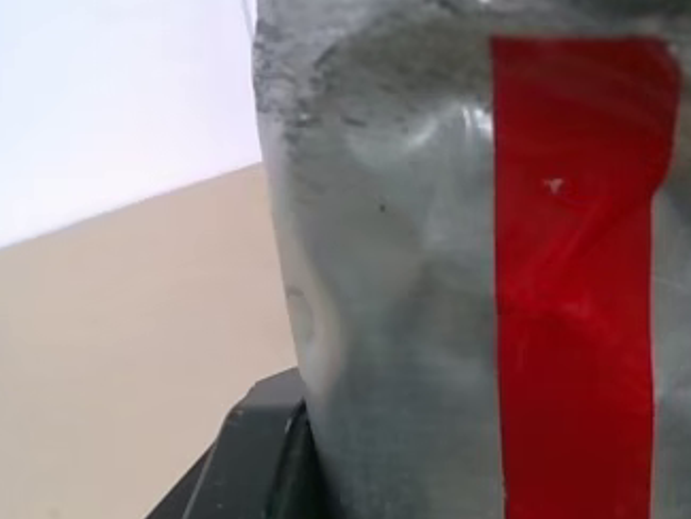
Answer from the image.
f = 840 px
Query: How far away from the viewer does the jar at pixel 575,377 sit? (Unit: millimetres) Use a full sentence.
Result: The jar at pixel 575,377 sits 60 millimetres from the camera.
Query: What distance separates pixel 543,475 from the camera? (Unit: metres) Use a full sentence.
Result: From the lens, pixel 543,475 is about 0.063 metres away.
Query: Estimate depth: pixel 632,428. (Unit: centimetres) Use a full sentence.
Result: The camera is separated from pixel 632,428 by 6.0 centimetres.
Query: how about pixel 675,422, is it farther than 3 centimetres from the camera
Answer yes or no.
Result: yes
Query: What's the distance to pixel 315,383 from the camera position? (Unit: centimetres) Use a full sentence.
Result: Looking through the camera, pixel 315,383 is about 7.2 centimetres away.
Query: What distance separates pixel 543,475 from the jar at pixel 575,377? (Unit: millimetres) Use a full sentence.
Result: The direct distance between pixel 543,475 and the jar at pixel 575,377 works out to 9 millimetres.
